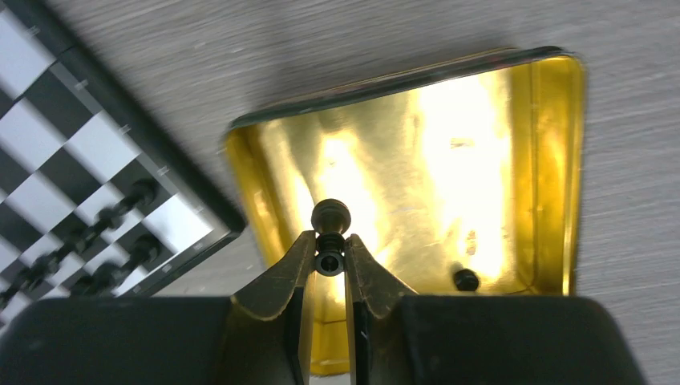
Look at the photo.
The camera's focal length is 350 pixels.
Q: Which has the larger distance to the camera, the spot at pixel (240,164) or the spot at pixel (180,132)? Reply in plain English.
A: the spot at pixel (180,132)
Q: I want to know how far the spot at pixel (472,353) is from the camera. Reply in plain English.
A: Somewhere near 0.030m.
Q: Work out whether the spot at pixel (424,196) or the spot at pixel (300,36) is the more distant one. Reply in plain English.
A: The spot at pixel (424,196) is further.
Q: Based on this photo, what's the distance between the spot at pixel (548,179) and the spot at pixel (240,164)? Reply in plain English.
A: Just about 0.176m.
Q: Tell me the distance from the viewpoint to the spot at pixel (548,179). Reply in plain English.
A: Approximately 0.204m.
